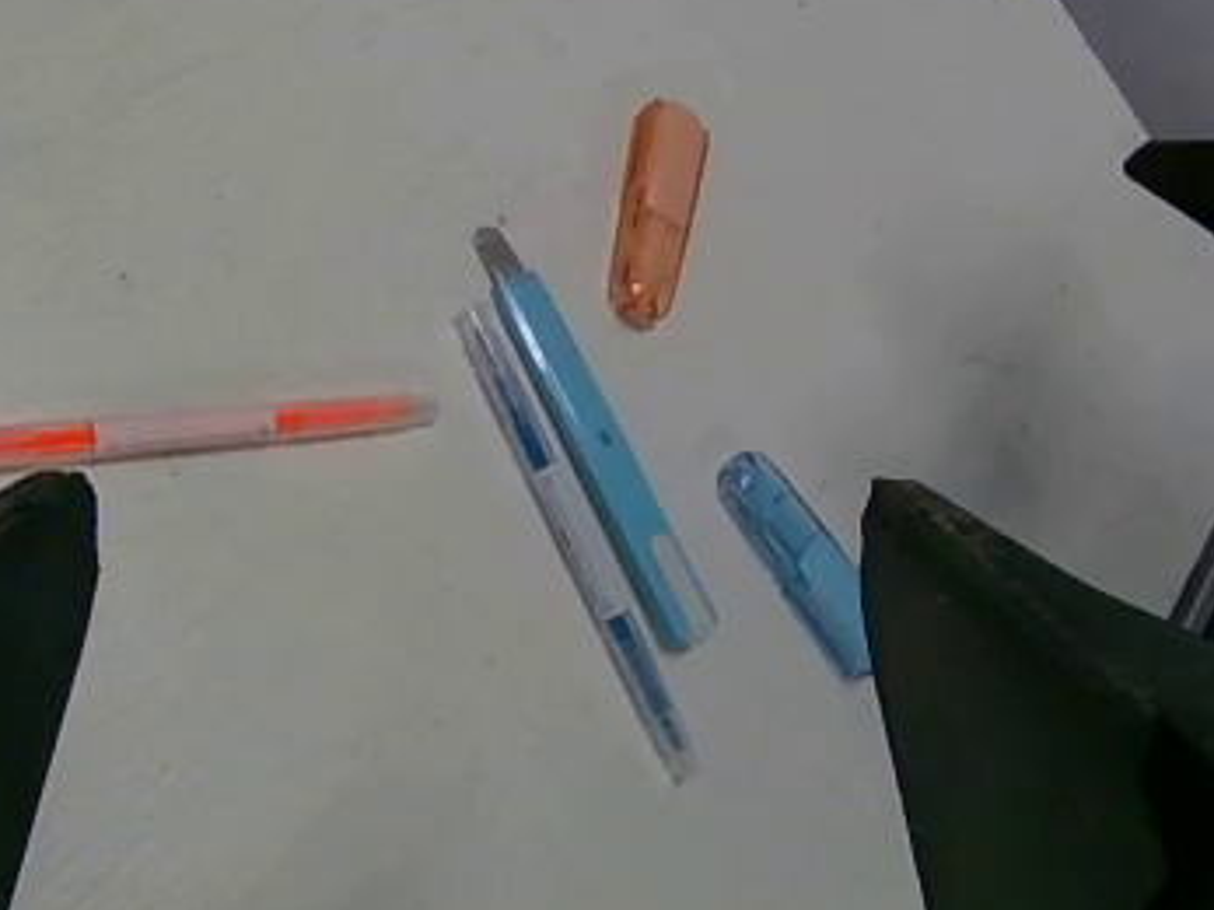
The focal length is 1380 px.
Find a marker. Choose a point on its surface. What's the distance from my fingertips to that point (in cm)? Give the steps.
Where the fingertips would meet: pixel (469, 507), depth: about 14.9 cm
Marker: pixel (540, 463), depth: about 41.0 cm
Ahead = object depth - fingertip depth = 41.0 - 14.9 = 26.1 cm
Right of the fingertips: about 1.2 cm
Down from the fingertips: about 1.6 cm
Total distance = sqrt(ahead^2 + right^2 + down^2) = sqrt(26.1^2 + 1.2^2 + 1.6^2) = 26.2 cm
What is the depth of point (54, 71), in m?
0.37
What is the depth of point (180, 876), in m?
0.32
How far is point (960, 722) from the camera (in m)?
0.12
